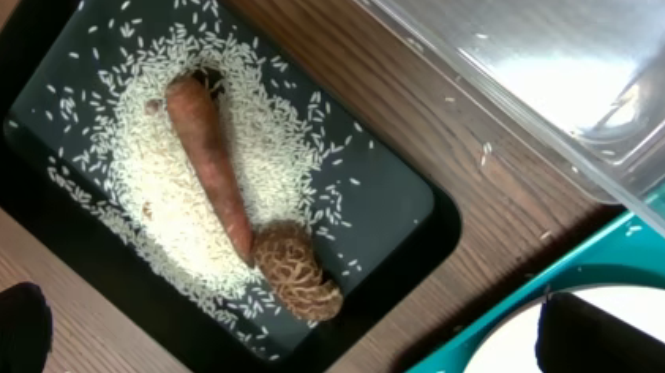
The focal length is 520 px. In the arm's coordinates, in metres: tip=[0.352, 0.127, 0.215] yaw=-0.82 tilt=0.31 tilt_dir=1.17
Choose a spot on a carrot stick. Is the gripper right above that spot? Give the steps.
Carrot stick: pixel (190, 103)
Spot straight below the gripper: (342, 126)
Offset right in the picture ≈ -0.086 m
Offset up in the picture ≈ 0.015 m
Picture right, in the arm's axes = (cos(yaw), sin(yaw)) = (cos(-0.82), sin(-0.82)) = (0.682, -0.731)
Picture up, in the arm's axes = (-sin(yaw), cos(yaw)) = (0.731, 0.682)
Move = offset right · picture right + offset up · picture up = -0.086 · (0.682, -0.731) + 0.015 · (0.731, 0.682) = (-0.048, 0.073) m
New position = tip + move = (0.352, 0.127) + (-0.048, 0.073) = (0.304, 0.200) m
Length of the move = √((-0.048)² + 0.073²) = 0.087 m
Lined up (within 0.02 m)? 0.087 ≥ 0.02, so no
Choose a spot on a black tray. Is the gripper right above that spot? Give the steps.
Black tray: pixel (3, 139)
Spot straight below the gripper: (342, 126)
Offset right in the picture ≈ -0.227 m
Offset up in the picture ≈ -0.016 m
Picture right, in the arm's axes = (cos(yaw), sin(yaw)) = (cos(-0.82), sin(-0.82)) = (0.682, -0.731)
Picture up, in the arm's axes = (-sin(yaw), cos(yaw)) = (0.731, 0.682)
Move = offset right · picture right + offset up · picture up = -0.227 · (0.682, -0.731) + (-0.016) · (0.731, 0.682) = (-0.167, 0.155) m
New position = tip + move = (0.352, 0.127) + (-0.167, 0.155) = (0.185, 0.282) m
Length of the move = √((-0.167)² + 0.155²) = 0.228 m
Lined up (within 0.02 m)? 0.228 ≥ 0.02, so no
